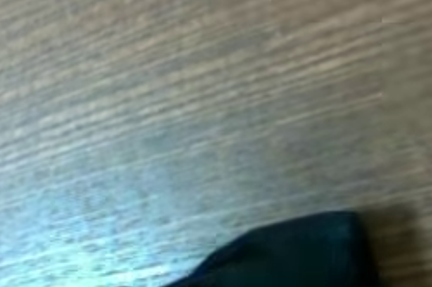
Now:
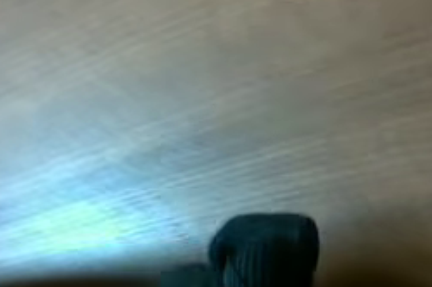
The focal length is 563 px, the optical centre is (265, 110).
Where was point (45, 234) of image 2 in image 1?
out of view
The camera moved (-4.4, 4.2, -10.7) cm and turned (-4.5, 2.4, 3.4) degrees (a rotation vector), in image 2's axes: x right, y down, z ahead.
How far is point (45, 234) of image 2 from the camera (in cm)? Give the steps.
Match in image 1: out of view, so can't triangulate
Depth ≈ 27.7 cm
